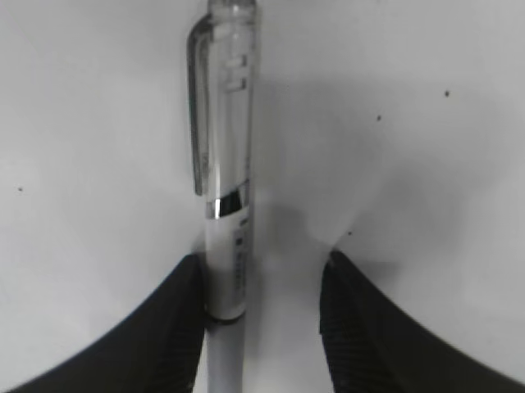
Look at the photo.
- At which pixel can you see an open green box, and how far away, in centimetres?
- I don't see the open green box anywhere in the frame.
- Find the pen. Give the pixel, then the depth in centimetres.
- x=227, y=205, 10 centimeters
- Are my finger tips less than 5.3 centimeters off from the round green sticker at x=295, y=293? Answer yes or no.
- I can't see the round green sticker here.
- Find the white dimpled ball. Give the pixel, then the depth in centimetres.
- I can't spot any white dimpled ball.
